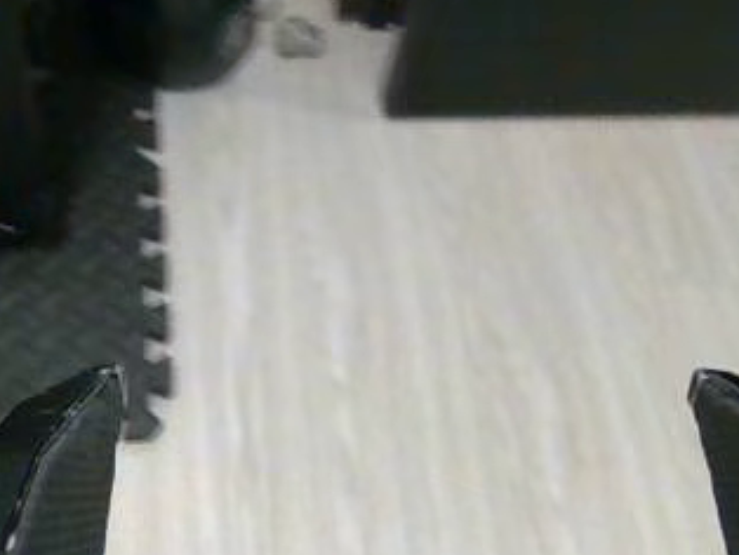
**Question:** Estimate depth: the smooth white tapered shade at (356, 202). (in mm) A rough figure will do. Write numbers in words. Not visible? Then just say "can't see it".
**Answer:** can't see it

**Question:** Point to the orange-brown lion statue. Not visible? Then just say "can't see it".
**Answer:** can't see it

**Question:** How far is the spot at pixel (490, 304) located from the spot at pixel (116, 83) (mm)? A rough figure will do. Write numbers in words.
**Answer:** Four hundred fifty-one millimetres.

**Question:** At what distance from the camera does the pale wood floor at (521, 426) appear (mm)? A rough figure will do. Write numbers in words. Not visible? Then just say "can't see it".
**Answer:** Nine hundred twenty-six millimetres.

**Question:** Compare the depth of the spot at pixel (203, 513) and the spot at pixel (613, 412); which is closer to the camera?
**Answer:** The spot at pixel (203, 513).

